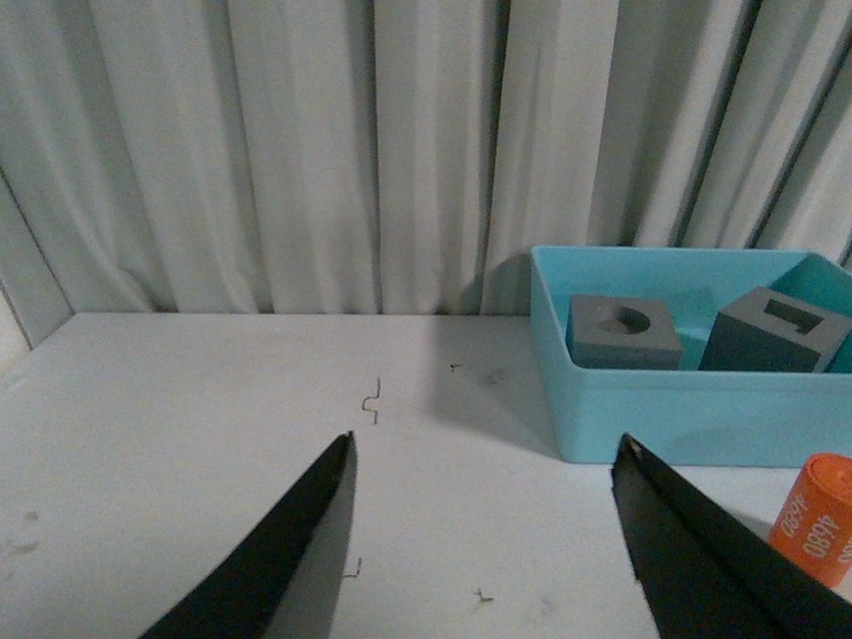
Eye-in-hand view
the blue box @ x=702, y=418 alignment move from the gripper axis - 206 mm right / 197 mm down
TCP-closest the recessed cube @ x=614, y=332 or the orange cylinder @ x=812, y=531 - The orange cylinder
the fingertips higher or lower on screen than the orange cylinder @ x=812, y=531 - Higher
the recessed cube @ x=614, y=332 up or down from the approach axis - Down
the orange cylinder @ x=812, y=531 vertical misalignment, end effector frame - 210 mm down
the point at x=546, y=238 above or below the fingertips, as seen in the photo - Above
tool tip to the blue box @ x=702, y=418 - 374 mm
